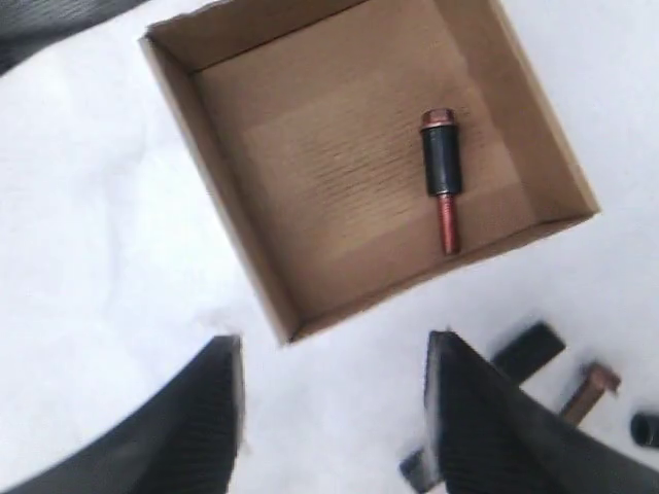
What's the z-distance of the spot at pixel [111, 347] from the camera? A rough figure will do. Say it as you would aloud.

twenty-seven centimetres

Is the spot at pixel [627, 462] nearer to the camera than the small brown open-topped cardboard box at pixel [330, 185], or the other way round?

the spot at pixel [627, 462]

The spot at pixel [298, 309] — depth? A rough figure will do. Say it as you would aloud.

twenty-seven centimetres

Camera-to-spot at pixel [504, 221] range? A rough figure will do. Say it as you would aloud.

twenty-seven centimetres

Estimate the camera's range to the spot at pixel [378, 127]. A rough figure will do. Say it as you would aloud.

twenty-seven centimetres

